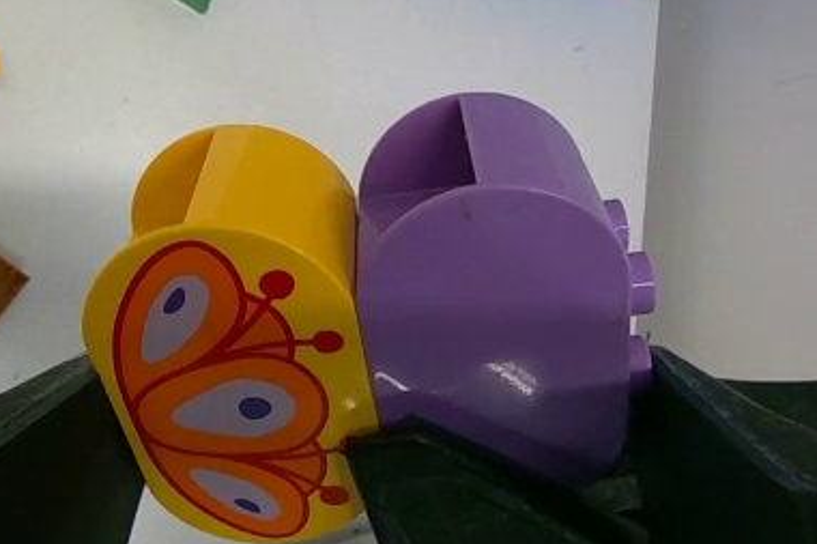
Query: If you removed whichever of the purple lego at column 502, row 289 or the yellow lego at column 220, row 321 is further left in the image, which would remain?
Result: the purple lego
Query: Dragging the mouse pointer from the yellow lego at column 220, row 321 to the purple lego at column 502, row 289 in this image, which way would it move, left or right?
Result: right
